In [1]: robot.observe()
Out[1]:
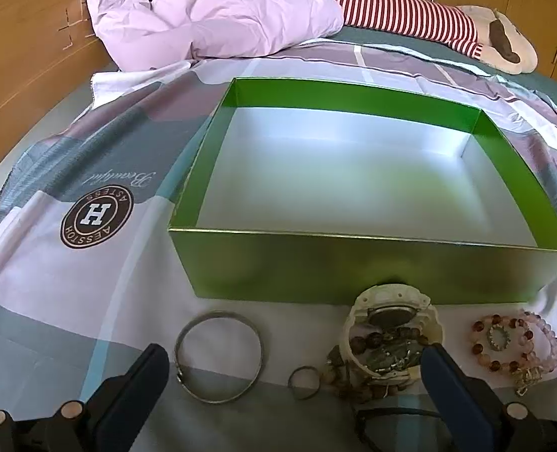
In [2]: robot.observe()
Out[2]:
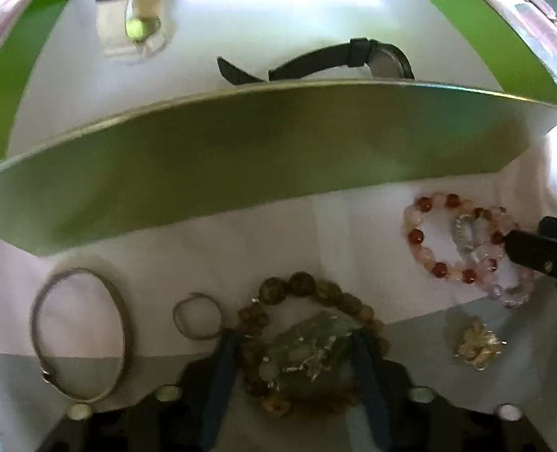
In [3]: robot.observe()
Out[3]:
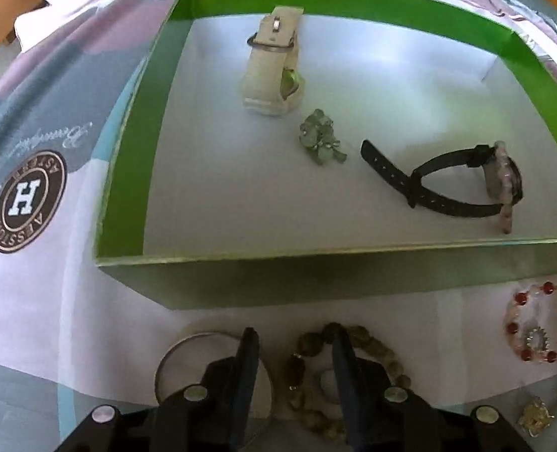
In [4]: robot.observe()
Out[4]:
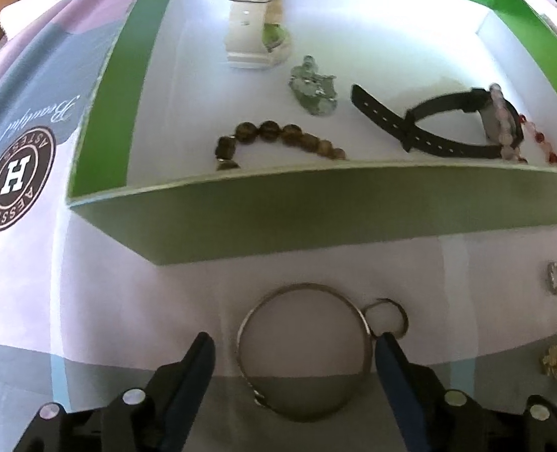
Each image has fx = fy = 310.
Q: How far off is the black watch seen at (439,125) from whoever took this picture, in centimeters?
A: 16.5
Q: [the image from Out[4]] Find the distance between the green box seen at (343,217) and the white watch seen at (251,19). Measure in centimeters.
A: 11.6
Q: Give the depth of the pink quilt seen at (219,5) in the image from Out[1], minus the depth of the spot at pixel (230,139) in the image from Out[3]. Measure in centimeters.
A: 30.1
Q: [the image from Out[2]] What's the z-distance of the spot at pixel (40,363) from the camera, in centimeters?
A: 10.2
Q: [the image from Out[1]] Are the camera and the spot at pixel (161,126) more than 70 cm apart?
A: No.
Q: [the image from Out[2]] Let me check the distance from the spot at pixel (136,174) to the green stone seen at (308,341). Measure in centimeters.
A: 8.5
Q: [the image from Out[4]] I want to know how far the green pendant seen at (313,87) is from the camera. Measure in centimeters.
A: 15.9
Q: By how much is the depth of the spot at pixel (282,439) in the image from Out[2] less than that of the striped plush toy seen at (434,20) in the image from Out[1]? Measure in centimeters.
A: 63.6
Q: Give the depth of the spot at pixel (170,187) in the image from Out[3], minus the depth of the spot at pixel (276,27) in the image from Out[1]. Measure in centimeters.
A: -35.3
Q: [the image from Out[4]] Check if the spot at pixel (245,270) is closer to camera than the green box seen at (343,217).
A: No.
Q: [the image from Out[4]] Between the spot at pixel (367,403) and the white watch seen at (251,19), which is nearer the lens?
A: spot at pixel (367,403)
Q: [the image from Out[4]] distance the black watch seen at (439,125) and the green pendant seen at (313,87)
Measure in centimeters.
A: 8.0
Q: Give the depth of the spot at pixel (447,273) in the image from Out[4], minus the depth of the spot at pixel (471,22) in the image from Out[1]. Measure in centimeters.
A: -57.3
